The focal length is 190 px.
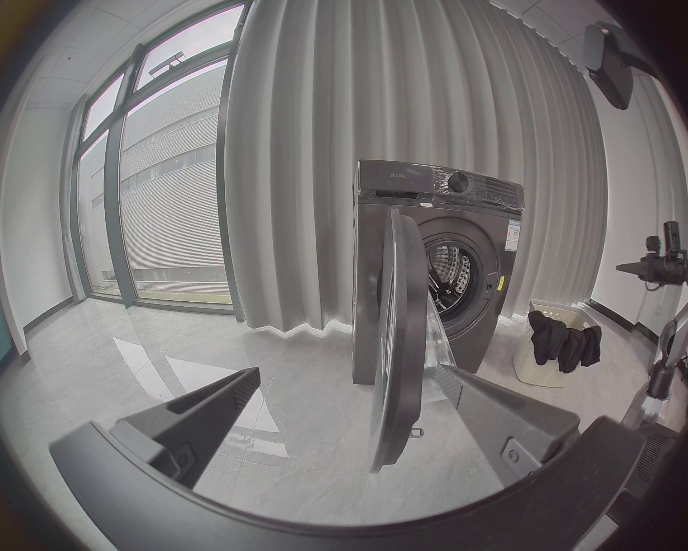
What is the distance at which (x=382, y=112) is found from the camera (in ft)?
2.426

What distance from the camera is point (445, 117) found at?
74.4cm

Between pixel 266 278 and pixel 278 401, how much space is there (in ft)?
2.049

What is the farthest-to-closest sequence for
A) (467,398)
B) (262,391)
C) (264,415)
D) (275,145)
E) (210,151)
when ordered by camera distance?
(210,151) > (275,145) > (262,391) > (264,415) > (467,398)

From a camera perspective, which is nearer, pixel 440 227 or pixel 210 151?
pixel 440 227

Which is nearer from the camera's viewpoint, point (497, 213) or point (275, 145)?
point (497, 213)

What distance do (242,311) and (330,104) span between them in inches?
51.55

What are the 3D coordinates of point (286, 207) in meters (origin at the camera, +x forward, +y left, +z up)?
(0.877, 0.287, 0.337)

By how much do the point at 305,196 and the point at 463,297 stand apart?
2.713ft

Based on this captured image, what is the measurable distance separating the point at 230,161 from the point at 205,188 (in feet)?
1.484

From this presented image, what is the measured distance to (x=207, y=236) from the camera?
113.9 cm

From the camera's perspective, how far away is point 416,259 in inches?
6.07

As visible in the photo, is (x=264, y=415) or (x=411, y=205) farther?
(x=264, y=415)

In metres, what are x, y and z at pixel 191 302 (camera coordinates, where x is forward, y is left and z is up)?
(1.313, 1.298, -0.236)

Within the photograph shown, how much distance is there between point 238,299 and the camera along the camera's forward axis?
3.602ft

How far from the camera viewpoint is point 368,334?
0.628 meters

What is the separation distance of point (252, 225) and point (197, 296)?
99.8 centimetres

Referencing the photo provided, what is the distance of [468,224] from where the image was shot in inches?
19.70

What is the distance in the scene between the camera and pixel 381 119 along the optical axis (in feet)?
2.478

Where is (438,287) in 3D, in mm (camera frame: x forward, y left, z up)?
(882, -483, -67)

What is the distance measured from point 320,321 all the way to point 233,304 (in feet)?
2.039

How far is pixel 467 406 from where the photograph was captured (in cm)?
6.3

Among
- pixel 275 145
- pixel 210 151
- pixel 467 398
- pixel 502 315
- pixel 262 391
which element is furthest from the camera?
pixel 502 315
